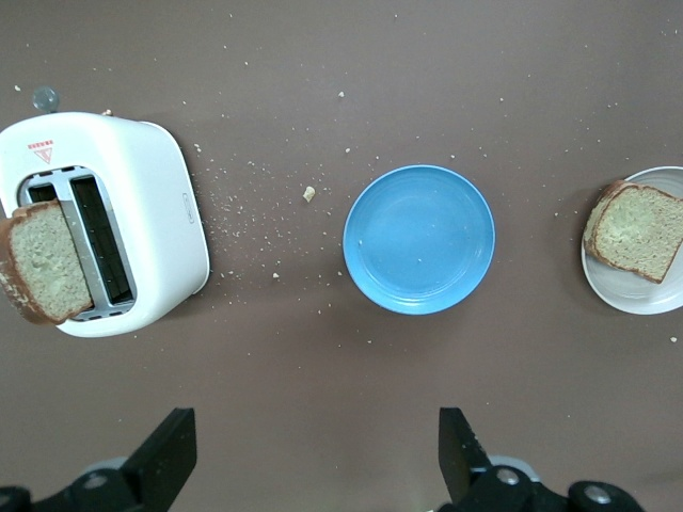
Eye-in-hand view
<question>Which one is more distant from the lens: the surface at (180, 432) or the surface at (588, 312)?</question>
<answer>The surface at (588, 312) sits farther back.</answer>
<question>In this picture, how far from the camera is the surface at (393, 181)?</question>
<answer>The surface at (393, 181) sits about 20.9 in away.</answer>
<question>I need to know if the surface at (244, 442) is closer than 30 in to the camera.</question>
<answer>yes</answer>
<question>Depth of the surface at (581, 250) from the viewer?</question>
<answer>The surface at (581, 250) sits about 22.2 in away.</answer>
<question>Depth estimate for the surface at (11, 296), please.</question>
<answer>About 13.3 in.</answer>
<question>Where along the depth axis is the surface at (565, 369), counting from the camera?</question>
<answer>The camera is 23.7 in from the surface at (565, 369).</answer>
